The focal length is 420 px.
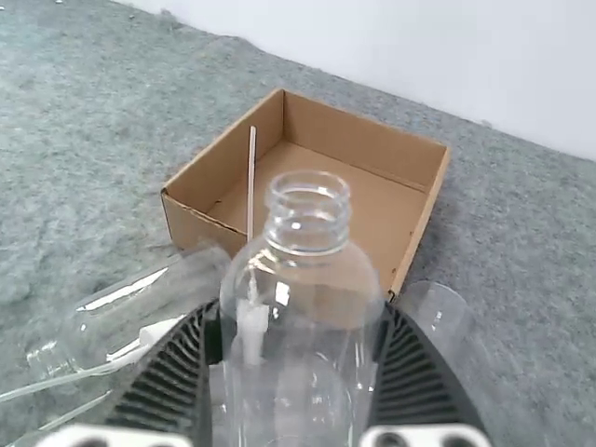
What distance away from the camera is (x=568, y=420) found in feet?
0.781

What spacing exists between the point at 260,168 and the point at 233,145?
50mm

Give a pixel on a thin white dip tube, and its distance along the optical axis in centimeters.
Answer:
[252,172], 34.0 centimeters

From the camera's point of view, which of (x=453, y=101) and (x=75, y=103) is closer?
(x=75, y=103)

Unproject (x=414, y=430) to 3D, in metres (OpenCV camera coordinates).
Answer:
(0.019, 0.036, 0.073)

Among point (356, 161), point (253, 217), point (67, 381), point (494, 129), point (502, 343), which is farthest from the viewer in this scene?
point (494, 129)

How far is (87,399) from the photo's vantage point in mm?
219

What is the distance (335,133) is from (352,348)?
0.265 meters

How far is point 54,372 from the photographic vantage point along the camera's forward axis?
0.742 feet

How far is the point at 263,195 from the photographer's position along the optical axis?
336mm

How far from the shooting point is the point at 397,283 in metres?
0.227

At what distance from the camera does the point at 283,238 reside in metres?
0.113

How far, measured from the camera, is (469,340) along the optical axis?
267mm

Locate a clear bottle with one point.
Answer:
[298,298]

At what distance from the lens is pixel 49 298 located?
256mm

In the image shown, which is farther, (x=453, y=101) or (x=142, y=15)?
(x=142, y=15)

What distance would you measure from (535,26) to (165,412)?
43.1cm

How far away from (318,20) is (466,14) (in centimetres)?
15.6

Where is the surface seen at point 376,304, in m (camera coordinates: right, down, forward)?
(0.019, 0.023, 0.117)
